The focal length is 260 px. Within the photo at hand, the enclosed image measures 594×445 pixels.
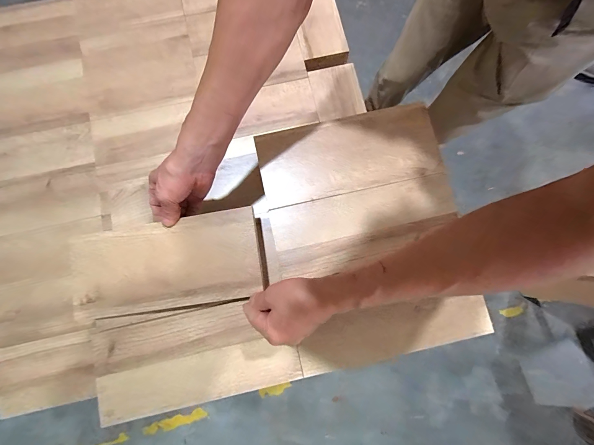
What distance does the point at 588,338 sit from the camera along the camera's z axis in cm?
112.0

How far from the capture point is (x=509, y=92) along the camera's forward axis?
487 millimetres

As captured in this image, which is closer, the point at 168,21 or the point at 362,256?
the point at 362,256

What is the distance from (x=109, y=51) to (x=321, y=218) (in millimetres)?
833

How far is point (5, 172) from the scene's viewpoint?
2.296 feet

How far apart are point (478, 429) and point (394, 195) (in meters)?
1.165

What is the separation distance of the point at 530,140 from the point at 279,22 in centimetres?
151.7

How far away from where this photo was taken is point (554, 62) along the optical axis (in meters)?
0.433

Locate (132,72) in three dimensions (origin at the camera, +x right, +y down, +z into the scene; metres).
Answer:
(-0.468, -0.429, 0.752)

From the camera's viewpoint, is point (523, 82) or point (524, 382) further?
point (524, 382)

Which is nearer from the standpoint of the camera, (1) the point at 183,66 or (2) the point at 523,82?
(2) the point at 523,82

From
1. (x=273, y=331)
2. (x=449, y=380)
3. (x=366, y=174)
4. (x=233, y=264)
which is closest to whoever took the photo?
(x=273, y=331)

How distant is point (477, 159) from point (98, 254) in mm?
1411

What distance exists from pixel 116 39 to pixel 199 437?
4.552 ft

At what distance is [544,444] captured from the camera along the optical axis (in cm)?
102.5

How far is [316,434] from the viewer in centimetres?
101.4

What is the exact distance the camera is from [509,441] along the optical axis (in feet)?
3.366

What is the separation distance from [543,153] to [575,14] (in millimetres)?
1155

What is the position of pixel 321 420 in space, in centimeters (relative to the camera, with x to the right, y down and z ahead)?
(9.7, 77.7, 103.5)

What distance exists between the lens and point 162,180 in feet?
1.128

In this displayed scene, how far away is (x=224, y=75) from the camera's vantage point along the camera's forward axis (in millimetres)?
295

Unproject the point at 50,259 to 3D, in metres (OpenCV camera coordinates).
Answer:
(-0.618, 0.092, 0.661)

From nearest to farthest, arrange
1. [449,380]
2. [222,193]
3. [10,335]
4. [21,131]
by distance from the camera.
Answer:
[222,193] < [10,335] < [21,131] < [449,380]
